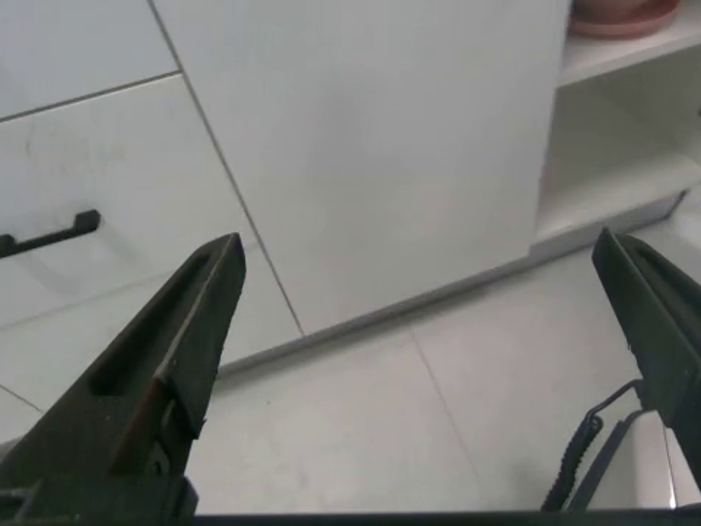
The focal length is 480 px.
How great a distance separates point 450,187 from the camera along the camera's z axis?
1.956 feet

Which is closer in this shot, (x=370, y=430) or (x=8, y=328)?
(x=8, y=328)

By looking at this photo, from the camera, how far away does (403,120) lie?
0.508m

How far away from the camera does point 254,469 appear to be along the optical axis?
0.710 m

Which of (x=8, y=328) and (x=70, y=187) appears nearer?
(x=70, y=187)

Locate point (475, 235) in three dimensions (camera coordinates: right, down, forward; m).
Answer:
(0.180, -0.038, 0.679)

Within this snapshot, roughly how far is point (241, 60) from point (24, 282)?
0.330 m

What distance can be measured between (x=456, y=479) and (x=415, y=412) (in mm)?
114

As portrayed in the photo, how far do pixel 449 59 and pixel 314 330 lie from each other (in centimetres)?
41.9

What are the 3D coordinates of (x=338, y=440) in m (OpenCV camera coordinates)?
(-0.017, 0.266, 0.718)

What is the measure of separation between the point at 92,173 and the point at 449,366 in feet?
1.837

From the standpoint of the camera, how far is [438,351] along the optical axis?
30.94 inches

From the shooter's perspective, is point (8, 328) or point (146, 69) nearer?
point (146, 69)

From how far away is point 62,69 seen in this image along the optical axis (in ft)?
1.281

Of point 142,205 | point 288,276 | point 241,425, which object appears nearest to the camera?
point 142,205

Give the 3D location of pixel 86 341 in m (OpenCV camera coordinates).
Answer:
(-0.321, 0.096, 0.608)

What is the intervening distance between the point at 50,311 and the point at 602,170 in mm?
862

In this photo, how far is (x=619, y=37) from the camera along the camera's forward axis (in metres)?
0.581

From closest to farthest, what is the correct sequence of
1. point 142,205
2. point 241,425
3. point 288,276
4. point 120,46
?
point 120,46 → point 142,205 → point 288,276 → point 241,425

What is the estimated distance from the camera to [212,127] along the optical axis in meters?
0.454

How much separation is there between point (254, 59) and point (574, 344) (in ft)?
2.086

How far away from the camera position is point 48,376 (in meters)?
0.635

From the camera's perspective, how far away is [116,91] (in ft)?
1.352
